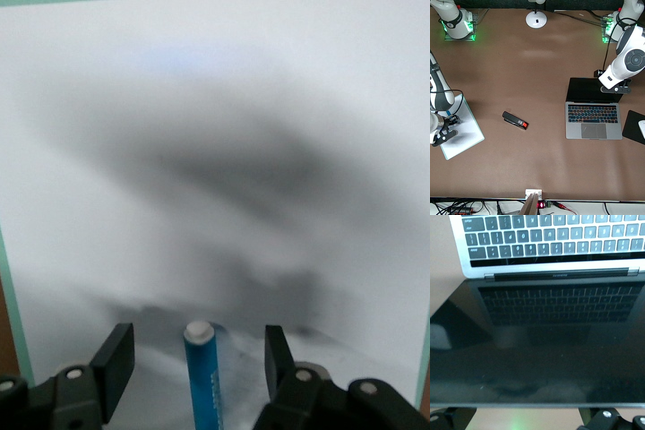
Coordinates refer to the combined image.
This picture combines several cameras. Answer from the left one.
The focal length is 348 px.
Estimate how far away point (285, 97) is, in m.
0.144
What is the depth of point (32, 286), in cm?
18.3
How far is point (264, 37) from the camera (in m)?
0.139
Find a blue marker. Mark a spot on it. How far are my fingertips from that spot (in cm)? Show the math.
Where the fingertips would meet: at (201, 343), depth ≈ 16.4 cm
Blue marker: at (201, 381), depth ≈ 17.1 cm
Forward = object depth − fingertip depth = 17.1 − 16.4 = 0.7 cm
Right of the fingertips ≈ 0.0 cm
Down from the fingertips ≈ 2.2 cm
Distance = √(forward² + right² + down²) = √(0.7² + 0.0² + 2.2²) = 2.3 cm
